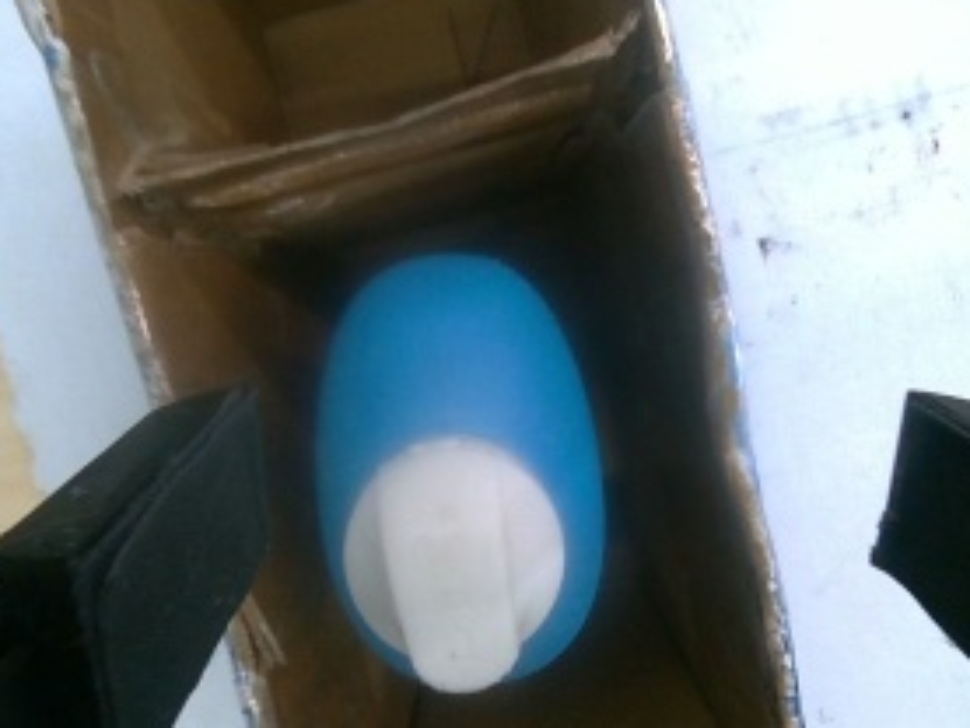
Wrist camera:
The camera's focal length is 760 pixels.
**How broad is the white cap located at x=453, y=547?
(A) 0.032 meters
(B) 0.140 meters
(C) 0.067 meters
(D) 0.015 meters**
A

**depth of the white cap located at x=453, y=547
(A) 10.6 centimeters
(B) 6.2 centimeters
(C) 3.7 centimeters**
A

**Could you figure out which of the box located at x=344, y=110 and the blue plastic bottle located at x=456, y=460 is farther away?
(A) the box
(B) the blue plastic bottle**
A

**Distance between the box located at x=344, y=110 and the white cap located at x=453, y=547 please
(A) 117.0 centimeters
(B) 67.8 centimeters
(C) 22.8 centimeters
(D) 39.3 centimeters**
C

